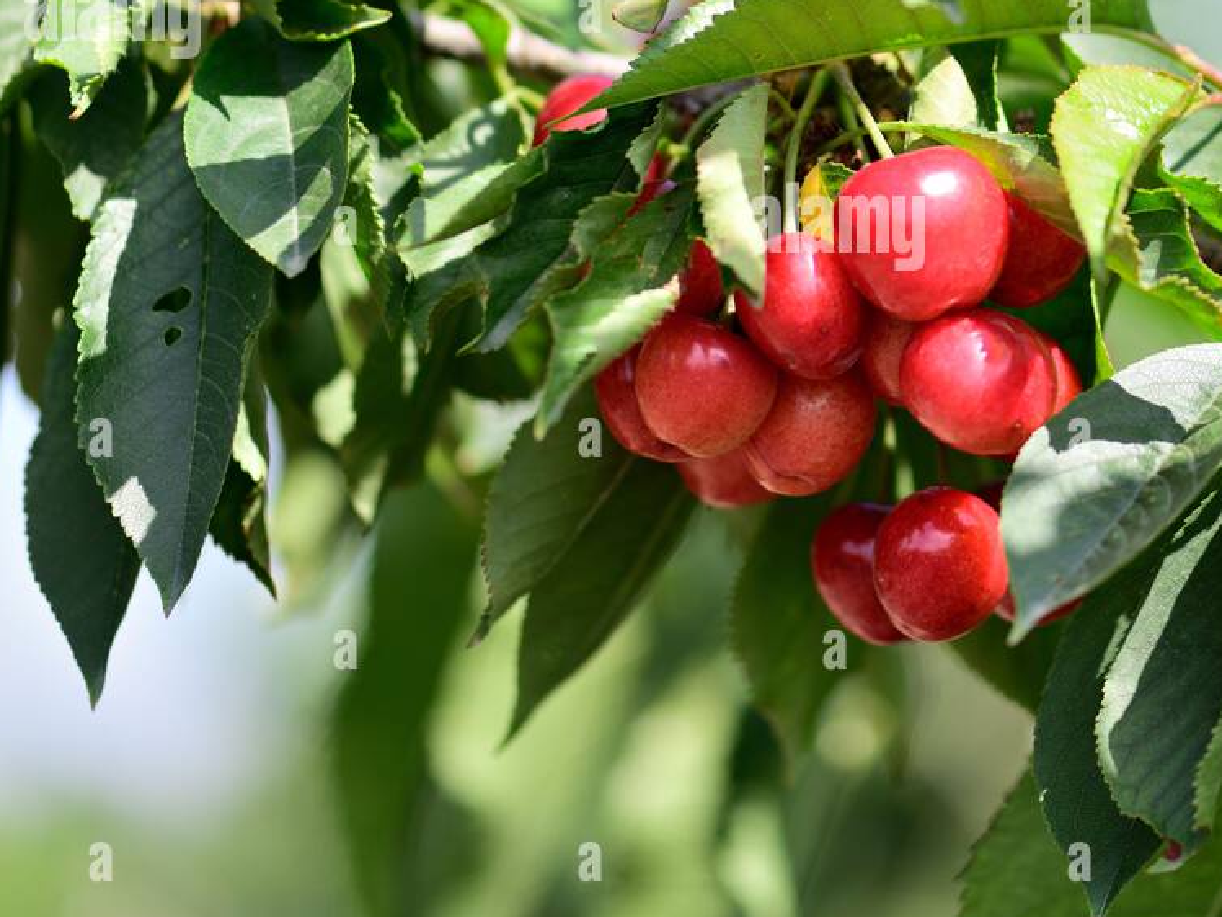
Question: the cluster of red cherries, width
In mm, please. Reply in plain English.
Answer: 69 millimetres, roughly.

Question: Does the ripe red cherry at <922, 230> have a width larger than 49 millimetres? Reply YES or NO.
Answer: NO

